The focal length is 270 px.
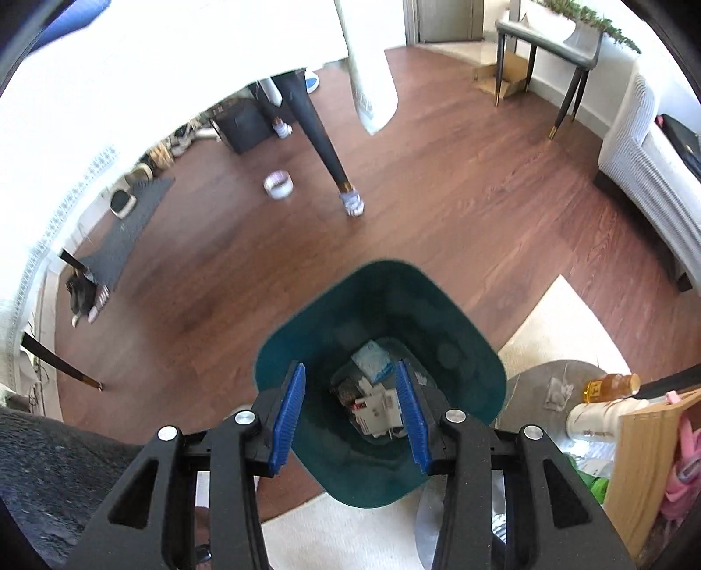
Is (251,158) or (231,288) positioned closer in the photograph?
(231,288)

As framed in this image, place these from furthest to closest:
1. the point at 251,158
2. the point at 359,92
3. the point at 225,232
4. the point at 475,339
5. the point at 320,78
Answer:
the point at 320,78, the point at 251,158, the point at 225,232, the point at 359,92, the point at 475,339

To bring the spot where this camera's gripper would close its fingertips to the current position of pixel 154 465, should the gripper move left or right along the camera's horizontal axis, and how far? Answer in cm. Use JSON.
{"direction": "left", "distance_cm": 5.6}

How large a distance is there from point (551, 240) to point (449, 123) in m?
0.57

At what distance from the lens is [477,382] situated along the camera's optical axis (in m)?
0.29

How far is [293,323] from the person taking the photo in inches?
11.39

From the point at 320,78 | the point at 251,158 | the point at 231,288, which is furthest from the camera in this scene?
the point at 320,78

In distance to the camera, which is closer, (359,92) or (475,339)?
(475,339)

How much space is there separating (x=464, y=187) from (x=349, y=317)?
1.797 ft

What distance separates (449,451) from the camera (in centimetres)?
6.4

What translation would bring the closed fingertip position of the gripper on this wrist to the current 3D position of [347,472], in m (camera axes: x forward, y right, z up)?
(0.150, -0.004, -0.181)

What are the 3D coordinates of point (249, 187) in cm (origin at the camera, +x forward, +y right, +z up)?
(79.6, -33.2, 35.6)

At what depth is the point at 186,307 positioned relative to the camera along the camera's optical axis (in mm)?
655

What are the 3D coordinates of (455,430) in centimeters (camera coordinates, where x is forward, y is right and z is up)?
(6.8, 3.1, -4.0)

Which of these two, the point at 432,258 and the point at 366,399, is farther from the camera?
the point at 432,258

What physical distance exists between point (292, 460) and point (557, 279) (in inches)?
29.39

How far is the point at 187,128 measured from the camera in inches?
39.32

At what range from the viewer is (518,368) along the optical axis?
469 mm

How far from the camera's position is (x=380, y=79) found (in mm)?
297

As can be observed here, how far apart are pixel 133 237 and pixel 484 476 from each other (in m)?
1.26

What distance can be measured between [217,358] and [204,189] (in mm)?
653

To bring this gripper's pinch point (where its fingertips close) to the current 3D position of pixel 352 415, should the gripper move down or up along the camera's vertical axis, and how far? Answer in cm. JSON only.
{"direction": "down", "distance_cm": 18.5}

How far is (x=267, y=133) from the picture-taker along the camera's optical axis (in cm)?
88.1

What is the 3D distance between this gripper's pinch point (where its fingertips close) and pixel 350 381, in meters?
0.39

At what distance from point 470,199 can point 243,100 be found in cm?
81.8

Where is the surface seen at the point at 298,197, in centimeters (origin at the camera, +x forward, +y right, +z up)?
(73.7, -15.0, 28.4)

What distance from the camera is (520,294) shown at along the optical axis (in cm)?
53.4
